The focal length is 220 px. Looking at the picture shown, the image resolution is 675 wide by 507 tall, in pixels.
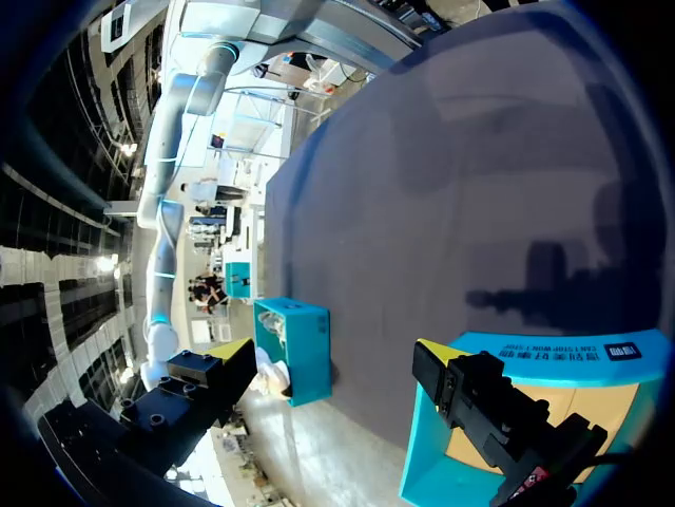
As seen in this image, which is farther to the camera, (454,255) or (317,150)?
(317,150)

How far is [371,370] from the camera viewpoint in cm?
48.8

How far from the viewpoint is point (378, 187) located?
48.5cm

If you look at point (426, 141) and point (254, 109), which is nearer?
point (426, 141)

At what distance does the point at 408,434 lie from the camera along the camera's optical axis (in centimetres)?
37.2

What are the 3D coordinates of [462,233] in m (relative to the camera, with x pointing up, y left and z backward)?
(0.041, -0.208, -0.322)

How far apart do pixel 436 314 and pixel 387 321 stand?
4.83 inches

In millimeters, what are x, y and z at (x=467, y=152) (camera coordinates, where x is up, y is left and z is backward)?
(181, -226, -301)

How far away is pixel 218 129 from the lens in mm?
3279

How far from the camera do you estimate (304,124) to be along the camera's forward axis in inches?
103.80

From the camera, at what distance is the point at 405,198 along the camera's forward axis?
1.382 ft

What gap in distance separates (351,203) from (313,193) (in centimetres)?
22.1

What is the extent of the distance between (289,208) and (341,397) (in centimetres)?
74.1

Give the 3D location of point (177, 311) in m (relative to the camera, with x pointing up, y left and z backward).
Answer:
(-1.793, 5.427, -6.134)

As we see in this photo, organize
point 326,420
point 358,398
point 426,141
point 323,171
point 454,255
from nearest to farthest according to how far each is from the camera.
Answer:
point 454,255
point 426,141
point 358,398
point 323,171
point 326,420

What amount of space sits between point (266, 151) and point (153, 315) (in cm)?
374.1

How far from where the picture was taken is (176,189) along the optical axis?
16.466 feet

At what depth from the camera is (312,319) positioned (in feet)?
2.02

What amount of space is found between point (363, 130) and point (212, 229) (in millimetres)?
5382

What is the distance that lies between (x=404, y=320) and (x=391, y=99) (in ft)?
1.68

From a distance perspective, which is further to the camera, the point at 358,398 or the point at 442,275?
the point at 358,398

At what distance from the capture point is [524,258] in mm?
233

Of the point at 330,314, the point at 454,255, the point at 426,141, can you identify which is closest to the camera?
the point at 454,255
